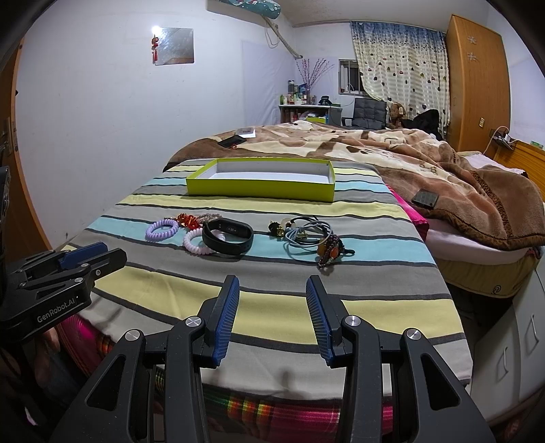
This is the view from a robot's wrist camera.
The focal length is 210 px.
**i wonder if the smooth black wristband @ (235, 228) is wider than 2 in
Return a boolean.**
True

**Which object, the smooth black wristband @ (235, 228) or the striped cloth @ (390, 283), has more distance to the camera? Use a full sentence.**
Of the two, the smooth black wristband @ (235, 228) and the striped cloth @ (390, 283), the farther is the smooth black wristband.

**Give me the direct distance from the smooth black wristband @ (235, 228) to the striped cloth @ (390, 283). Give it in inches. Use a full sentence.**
The estimated distance from the striped cloth @ (390, 283) to the smooth black wristband @ (235, 228) is 7.6 in.

